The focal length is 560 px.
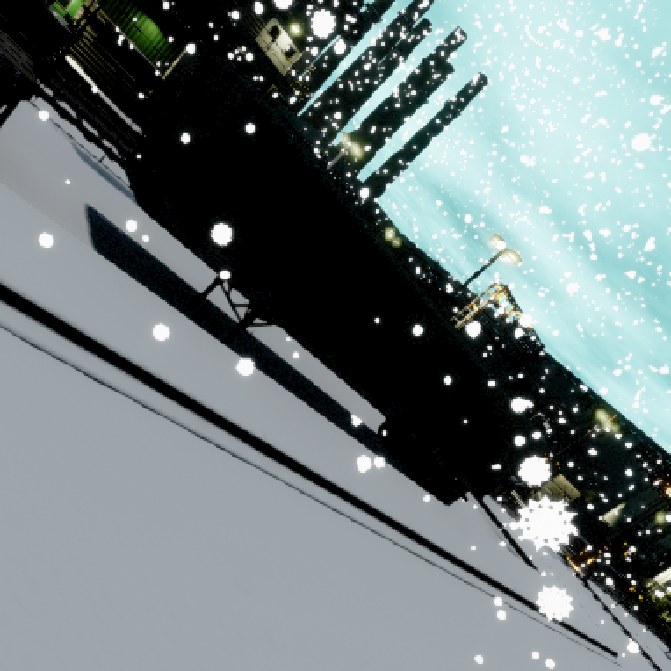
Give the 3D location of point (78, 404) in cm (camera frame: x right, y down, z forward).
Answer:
(-263, 72, 535)

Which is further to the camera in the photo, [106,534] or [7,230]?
[7,230]

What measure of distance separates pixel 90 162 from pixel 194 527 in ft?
39.0

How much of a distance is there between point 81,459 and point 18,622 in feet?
6.20

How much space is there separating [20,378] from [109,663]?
9.18ft

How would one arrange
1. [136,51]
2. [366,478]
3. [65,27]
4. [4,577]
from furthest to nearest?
[136,51] → [65,27] → [366,478] → [4,577]

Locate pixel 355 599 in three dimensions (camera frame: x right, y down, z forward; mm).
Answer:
(256, 3622, 7410)

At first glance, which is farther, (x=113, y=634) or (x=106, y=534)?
(x=106, y=534)

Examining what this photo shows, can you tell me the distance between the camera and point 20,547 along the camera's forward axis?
342cm

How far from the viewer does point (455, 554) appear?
13223 mm

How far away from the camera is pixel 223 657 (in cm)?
432

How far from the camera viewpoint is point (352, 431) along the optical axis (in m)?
17.0

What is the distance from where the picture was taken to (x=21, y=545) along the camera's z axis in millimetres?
3449

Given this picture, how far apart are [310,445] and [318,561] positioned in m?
3.07

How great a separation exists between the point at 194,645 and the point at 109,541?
1.08 m

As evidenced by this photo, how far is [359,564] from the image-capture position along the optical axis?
849cm

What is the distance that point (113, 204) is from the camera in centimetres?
1388

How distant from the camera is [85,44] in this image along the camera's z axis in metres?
27.9

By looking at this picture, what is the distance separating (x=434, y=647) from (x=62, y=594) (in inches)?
268

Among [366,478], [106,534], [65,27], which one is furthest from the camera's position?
[65,27]

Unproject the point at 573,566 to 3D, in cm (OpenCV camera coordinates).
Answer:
(1731, 1745, 4331)

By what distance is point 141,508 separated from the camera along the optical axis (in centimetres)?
493

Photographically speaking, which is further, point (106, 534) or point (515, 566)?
point (515, 566)
